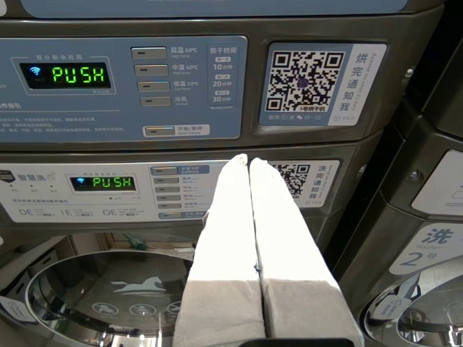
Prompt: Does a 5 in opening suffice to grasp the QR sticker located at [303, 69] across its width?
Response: yes

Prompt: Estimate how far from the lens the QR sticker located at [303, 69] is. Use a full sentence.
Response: From where the picture was taken, the QR sticker located at [303, 69] is about 29.9 cm away.

